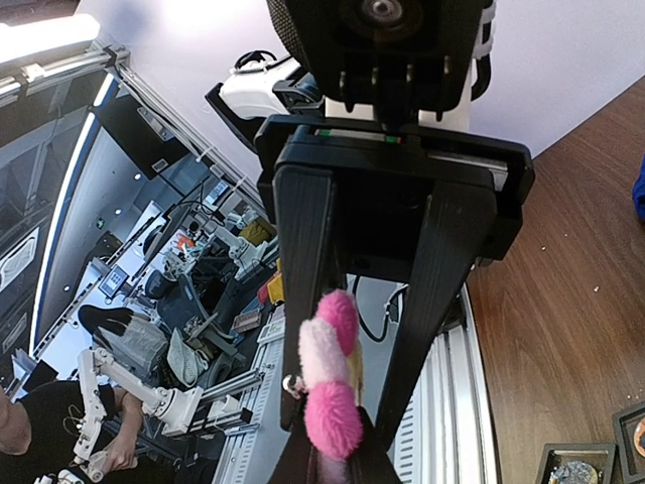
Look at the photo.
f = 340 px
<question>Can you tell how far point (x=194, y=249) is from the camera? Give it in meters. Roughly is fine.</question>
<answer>About 4.06 meters.</answer>
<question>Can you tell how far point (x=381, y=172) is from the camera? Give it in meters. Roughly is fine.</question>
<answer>About 0.10 meters.</answer>
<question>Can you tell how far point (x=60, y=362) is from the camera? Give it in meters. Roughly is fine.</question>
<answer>About 2.28 meters.</answer>
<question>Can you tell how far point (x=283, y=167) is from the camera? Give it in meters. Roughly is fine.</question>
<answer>About 0.10 meters.</answer>
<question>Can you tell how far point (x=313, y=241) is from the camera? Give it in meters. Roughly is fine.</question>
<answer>About 0.10 meters.</answer>
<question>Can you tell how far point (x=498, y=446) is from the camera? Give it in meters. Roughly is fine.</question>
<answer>About 0.28 meters.</answer>
